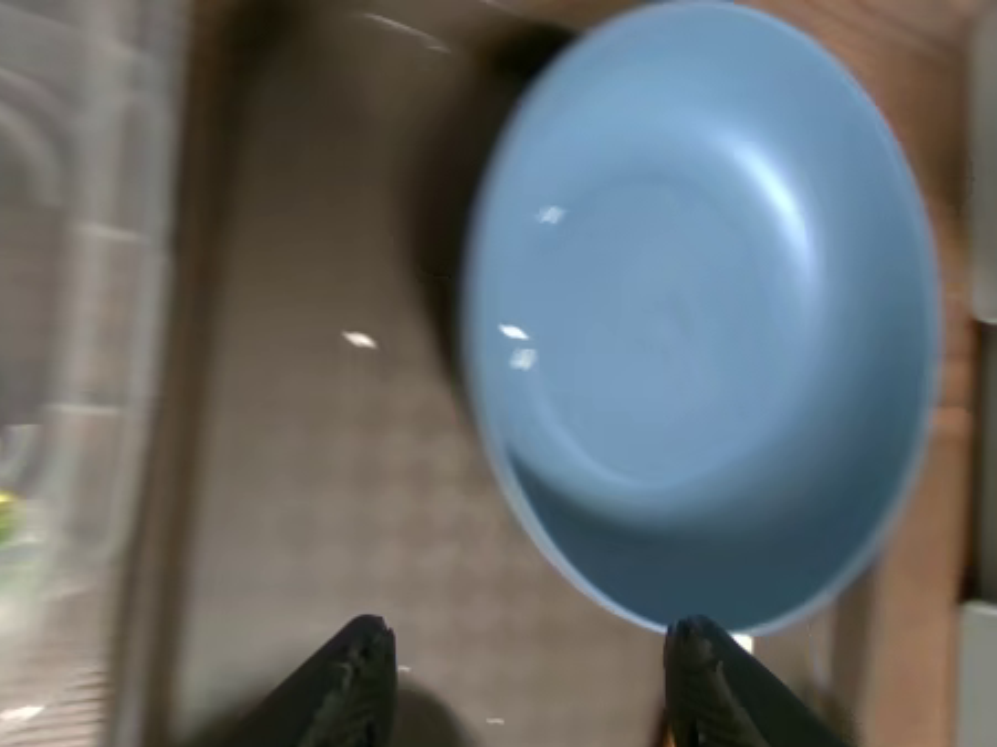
### How far are the fingers' ends from the plate at (701,283)?
About 21.3 cm

